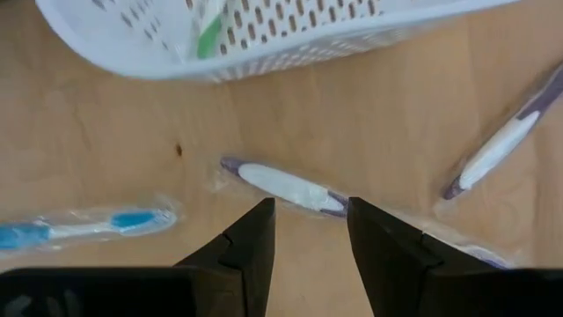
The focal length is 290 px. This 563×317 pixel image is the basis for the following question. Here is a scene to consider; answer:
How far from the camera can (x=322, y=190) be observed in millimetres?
159

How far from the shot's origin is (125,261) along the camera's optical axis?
5.99 inches

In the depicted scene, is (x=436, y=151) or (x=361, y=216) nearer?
(x=361, y=216)

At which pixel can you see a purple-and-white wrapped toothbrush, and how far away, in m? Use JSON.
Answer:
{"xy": [283, 187], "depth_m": 0.155}

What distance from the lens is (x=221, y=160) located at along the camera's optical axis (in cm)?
15.3

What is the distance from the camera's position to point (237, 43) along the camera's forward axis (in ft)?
0.478

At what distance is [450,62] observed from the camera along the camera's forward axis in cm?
16.2

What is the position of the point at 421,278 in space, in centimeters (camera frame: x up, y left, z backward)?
(-2.5, -2.9, -5.9)

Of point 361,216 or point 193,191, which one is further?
point 193,191

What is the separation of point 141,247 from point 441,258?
14.6cm

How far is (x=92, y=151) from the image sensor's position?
0.146 m

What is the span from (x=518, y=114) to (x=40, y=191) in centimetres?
27.0

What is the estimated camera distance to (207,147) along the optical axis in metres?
0.152

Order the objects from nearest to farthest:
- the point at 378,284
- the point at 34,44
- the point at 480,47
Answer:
the point at 378,284
the point at 34,44
the point at 480,47

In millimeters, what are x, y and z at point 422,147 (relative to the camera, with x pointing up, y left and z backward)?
(7, -81, -164)

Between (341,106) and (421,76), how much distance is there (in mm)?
50

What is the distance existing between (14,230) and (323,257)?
0.161 metres

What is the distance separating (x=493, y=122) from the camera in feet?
0.550
